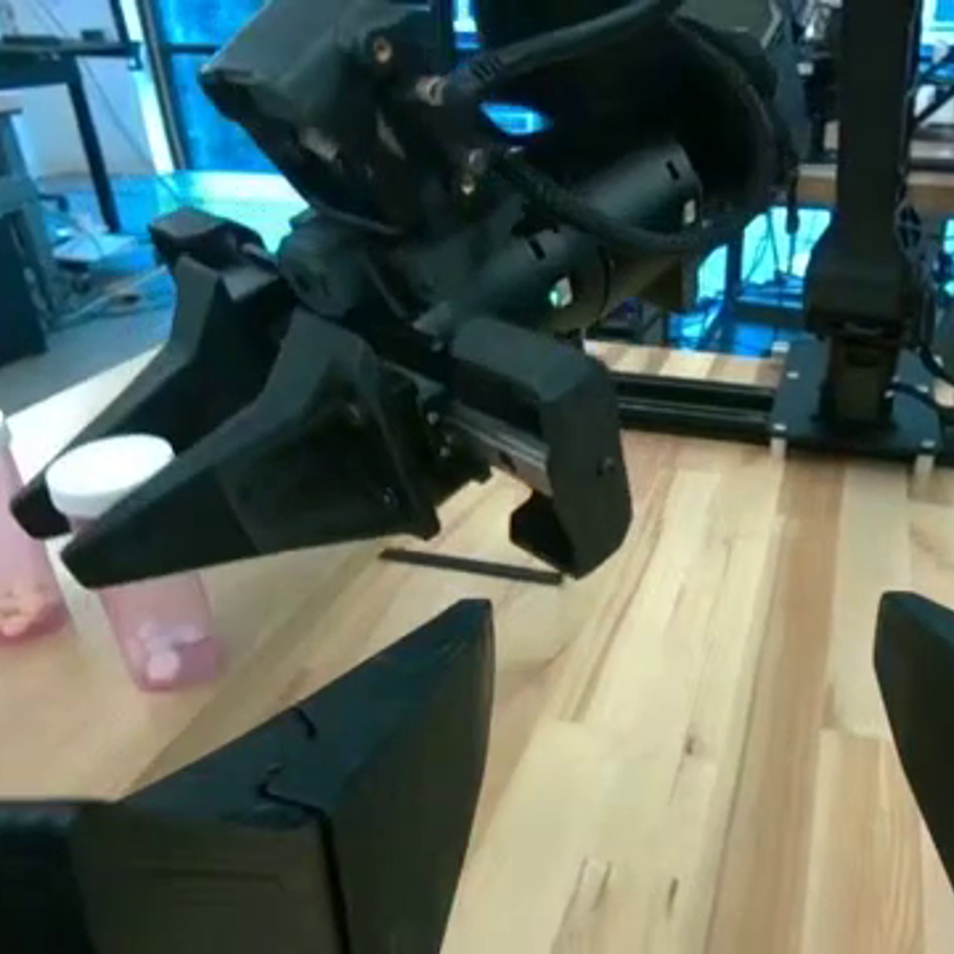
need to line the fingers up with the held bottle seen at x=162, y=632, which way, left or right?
left
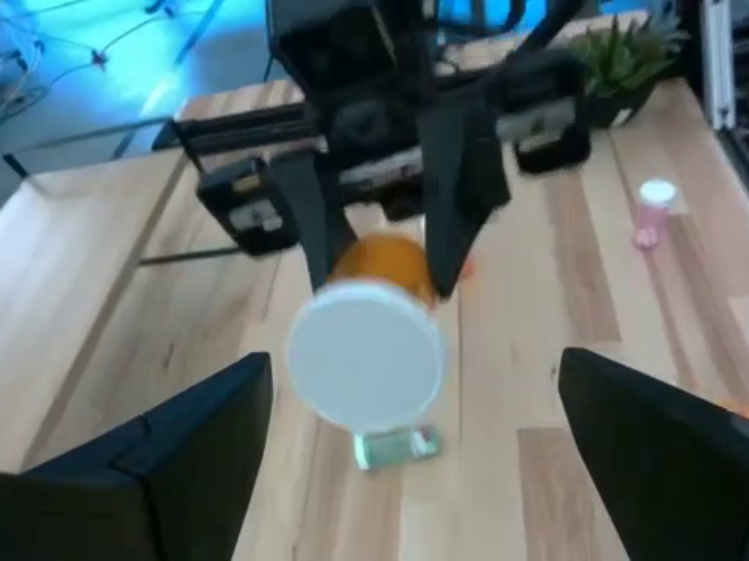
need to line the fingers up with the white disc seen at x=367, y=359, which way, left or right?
left
